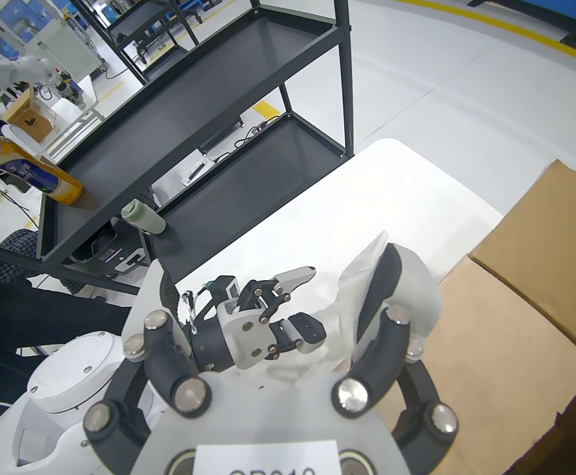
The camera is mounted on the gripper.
Operator: Give the 3D distance separating the spot at (511, 182) and the spot at (366, 459). In cm, please. A rough figure will do. Just the number.
Robot: 132
Operator: Work out how far the spot at (117, 394) is from the spot at (435, 141). In cm, please. A rough figure will do. Just the number.
Robot: 140
Operator: Distance from camera to the spot at (167, 108): does it exceed 25cm? (Y/N)
Robot: Y
Operator: What's the depth of the spot at (474, 29) in this frame, in cm? A rough figure will do. Just the number.
Robot: 131
Operator: Distance between the spot at (332, 263) and the spot at (167, 108) please
In cm, please. A rough figure will do. Just the number.
Robot: 52
Operator: Say the depth of the spot at (366, 459). In cm, please. A rough figure will do. Just the number.
Robot: 5
Operator: What is the depth value of the spot at (511, 182), in cm? A rough figure will do. Just the number.
Robot: 89
